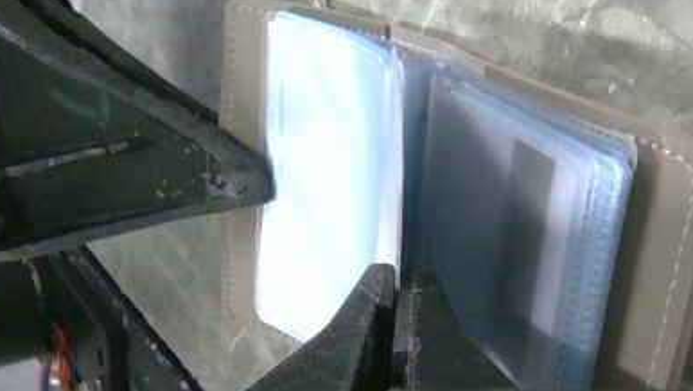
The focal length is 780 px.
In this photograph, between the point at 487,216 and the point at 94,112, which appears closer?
the point at 487,216

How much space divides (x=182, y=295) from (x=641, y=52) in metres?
0.237

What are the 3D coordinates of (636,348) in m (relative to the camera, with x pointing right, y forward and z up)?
(0.053, 0.136, -0.028)

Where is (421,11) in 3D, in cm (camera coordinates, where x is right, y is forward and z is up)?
(1.8, 18.1, 4.3)

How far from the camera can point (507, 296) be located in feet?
0.507

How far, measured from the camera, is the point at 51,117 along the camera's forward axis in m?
0.224

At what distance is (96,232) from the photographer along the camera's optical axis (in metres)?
0.227

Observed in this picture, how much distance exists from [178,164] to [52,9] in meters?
0.058

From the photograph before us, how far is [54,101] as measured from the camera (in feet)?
0.731

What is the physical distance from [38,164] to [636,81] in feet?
0.525

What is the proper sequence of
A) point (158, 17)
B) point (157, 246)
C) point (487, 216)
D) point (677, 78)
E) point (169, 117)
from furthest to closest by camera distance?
point (157, 246)
point (158, 17)
point (169, 117)
point (487, 216)
point (677, 78)

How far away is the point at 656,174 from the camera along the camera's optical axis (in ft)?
0.415

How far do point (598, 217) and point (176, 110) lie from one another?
132 millimetres

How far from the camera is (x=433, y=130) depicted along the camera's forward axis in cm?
16.9

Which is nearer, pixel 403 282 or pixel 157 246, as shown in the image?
pixel 403 282

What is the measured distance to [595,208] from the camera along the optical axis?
0.130m

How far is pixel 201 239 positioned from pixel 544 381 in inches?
7.14

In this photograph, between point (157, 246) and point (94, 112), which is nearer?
point (94, 112)

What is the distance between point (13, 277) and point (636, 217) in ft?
1.257

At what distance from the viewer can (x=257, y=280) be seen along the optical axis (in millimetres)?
242

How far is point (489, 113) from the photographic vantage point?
0.152 meters

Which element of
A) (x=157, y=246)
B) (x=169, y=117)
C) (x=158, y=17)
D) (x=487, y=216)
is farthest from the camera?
(x=157, y=246)

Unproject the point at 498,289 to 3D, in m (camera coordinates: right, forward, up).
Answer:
(0.031, 0.157, -0.019)
